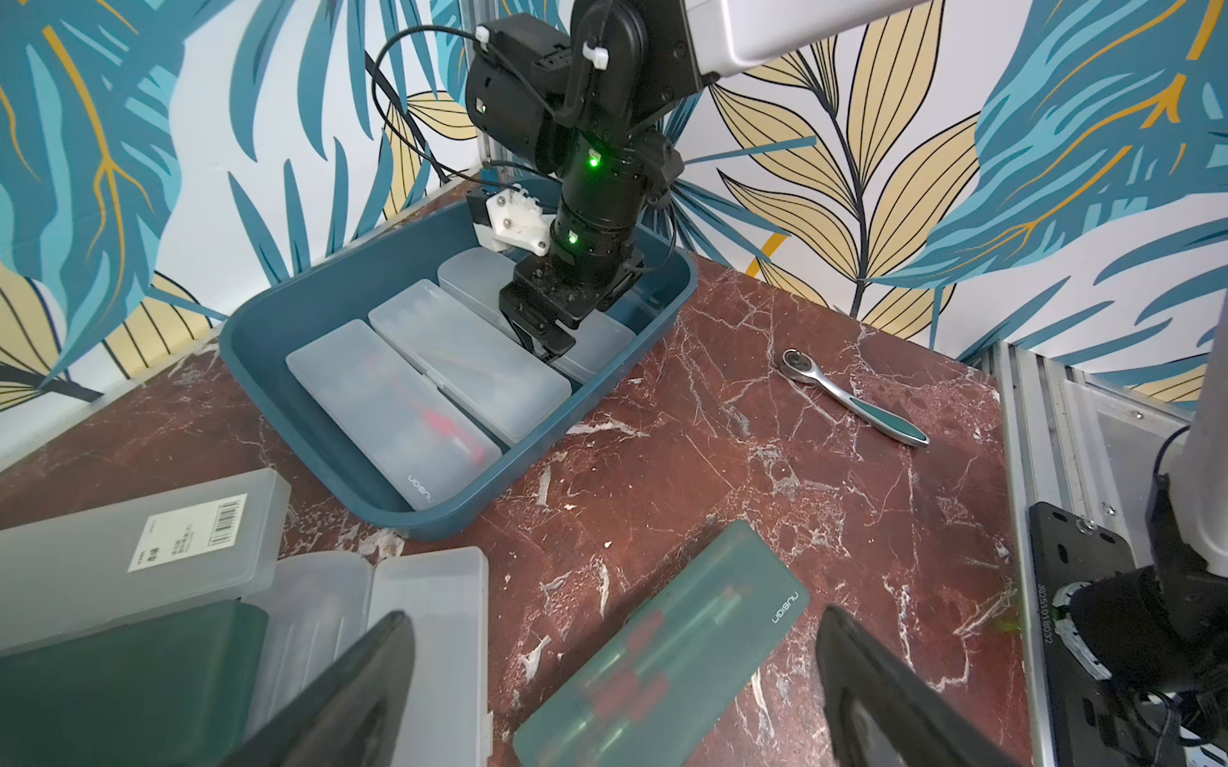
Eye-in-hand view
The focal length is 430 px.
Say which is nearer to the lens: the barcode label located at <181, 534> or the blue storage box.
barcode label
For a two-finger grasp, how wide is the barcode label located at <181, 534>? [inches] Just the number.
1.2
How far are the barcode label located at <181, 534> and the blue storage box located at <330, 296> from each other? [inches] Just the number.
7.7
